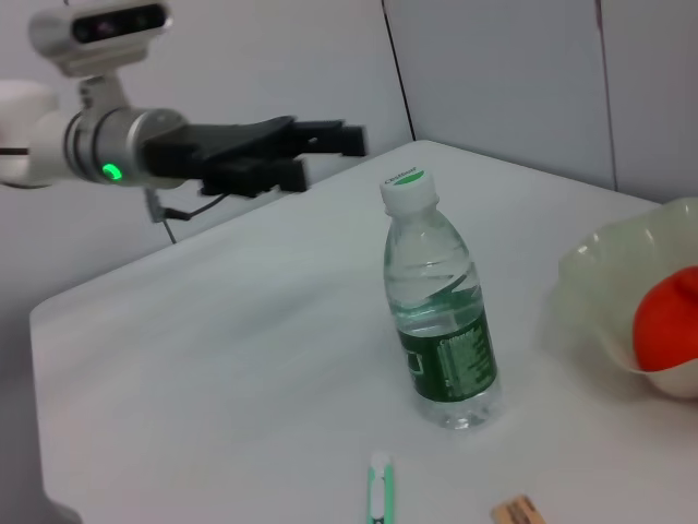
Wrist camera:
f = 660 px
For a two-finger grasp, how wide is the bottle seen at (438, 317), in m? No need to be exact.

roughly 0.06m

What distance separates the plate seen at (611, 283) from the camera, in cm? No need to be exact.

roughly 50cm

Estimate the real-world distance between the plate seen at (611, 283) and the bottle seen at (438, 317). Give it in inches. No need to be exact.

roughly 7in

